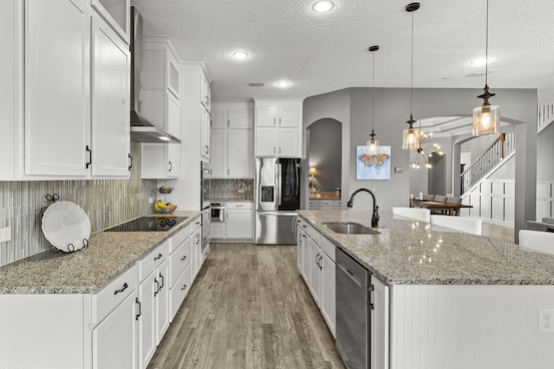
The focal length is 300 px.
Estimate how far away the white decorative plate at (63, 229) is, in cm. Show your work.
Edges: (65, 200), (65, 252)
Physical size ≈ 30.7 cm
Size in the image = 252 - 200 = 52 px
Depth = focal length * physical size / size in the image = 300 * 30.7 / 52 = 177.1 cm
